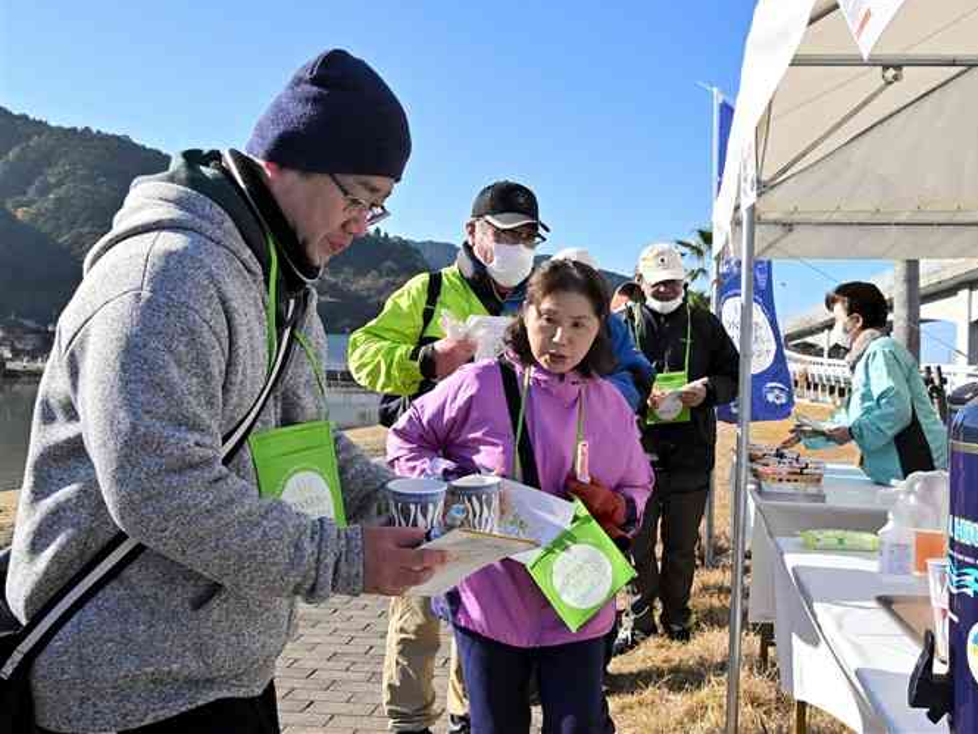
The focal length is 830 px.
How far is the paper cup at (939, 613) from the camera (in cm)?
131.5
